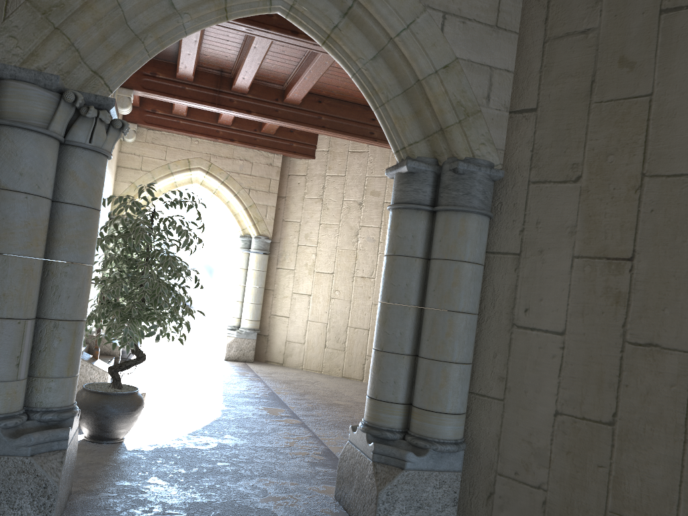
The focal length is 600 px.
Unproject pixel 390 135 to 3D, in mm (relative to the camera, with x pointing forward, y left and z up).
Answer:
(2868, -225, 725)

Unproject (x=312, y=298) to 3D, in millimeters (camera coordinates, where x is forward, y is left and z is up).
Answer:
(8213, 440, -178)

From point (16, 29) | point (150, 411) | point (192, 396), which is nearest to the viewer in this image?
point (16, 29)

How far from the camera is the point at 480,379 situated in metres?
2.84

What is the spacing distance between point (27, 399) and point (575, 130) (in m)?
2.55

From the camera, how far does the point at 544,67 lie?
2.78 meters

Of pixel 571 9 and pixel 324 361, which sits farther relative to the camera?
pixel 324 361

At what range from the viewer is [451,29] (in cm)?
271

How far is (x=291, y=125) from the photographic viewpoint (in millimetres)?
6819

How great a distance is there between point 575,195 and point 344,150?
19.1 ft

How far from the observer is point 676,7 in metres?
2.40

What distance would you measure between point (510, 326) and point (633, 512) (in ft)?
2.94

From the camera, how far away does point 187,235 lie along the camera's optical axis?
151 inches

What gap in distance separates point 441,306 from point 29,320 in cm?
170

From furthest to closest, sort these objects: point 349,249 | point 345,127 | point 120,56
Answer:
point 349,249
point 345,127
point 120,56

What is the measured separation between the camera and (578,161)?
2.62 meters

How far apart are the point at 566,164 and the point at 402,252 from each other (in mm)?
828

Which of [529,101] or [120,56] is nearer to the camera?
[120,56]

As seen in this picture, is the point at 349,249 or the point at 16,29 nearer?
the point at 16,29

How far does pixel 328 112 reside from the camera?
22.5 ft

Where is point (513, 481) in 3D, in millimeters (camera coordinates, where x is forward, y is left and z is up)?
(2672, -762, -878)

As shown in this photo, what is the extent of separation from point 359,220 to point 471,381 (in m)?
5.30

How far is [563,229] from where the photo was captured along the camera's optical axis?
2.63 metres
